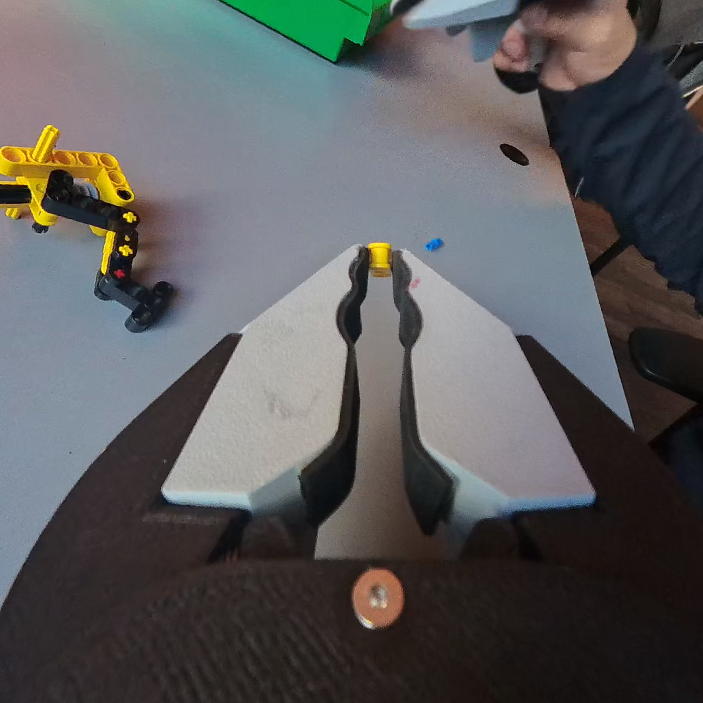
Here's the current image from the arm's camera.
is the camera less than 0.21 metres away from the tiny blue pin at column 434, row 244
no
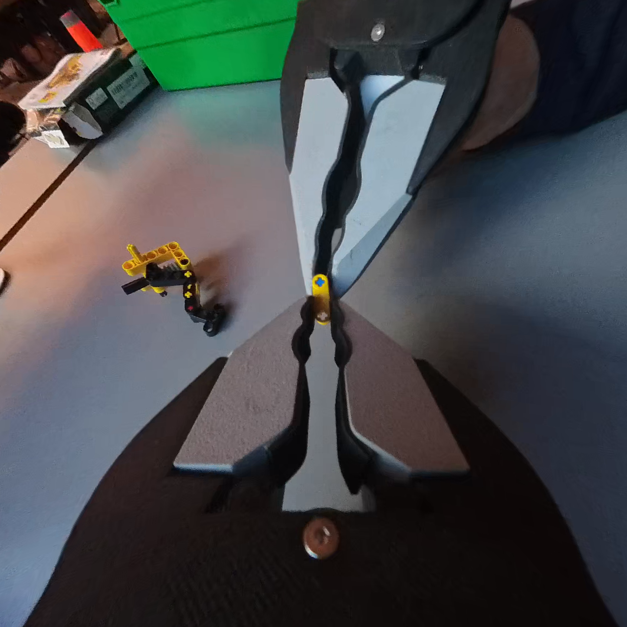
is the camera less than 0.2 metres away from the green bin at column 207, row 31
no
